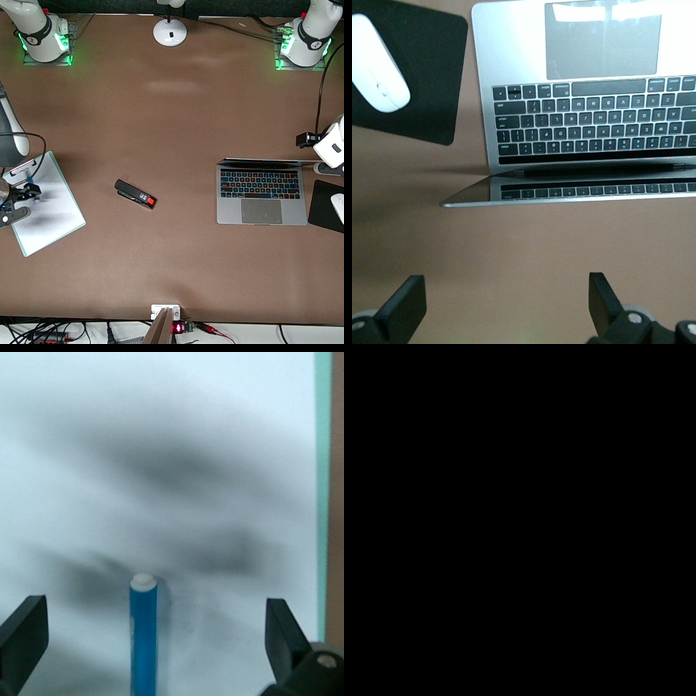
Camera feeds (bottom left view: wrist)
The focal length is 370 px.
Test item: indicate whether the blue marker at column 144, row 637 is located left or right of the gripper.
Left, no doubt.

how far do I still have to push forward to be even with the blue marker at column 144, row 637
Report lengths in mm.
Approximately 49 mm.

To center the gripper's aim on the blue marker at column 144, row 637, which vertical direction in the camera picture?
Down, in the image.

